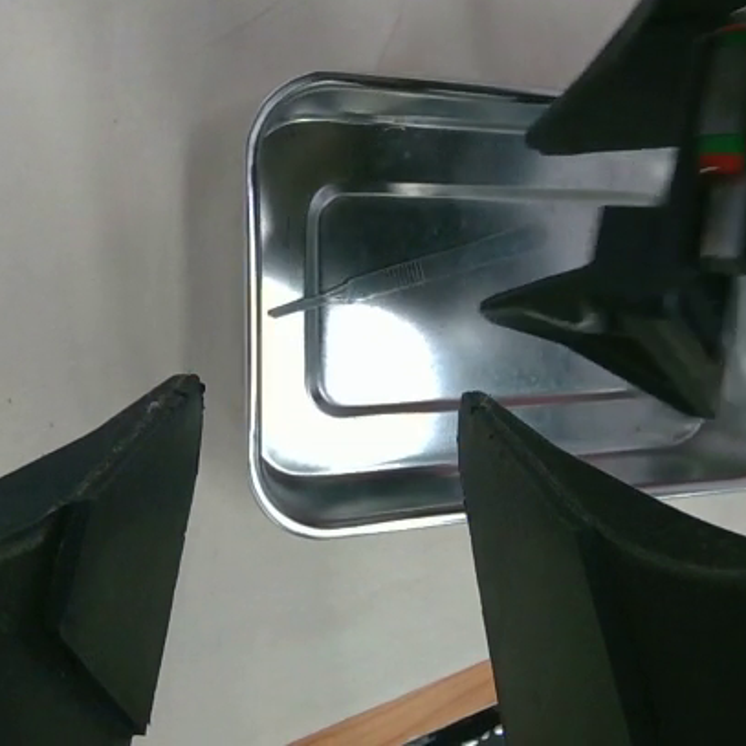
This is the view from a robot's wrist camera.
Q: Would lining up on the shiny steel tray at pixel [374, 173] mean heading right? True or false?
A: True.
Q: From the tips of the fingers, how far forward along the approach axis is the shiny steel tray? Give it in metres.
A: 0.148 m.
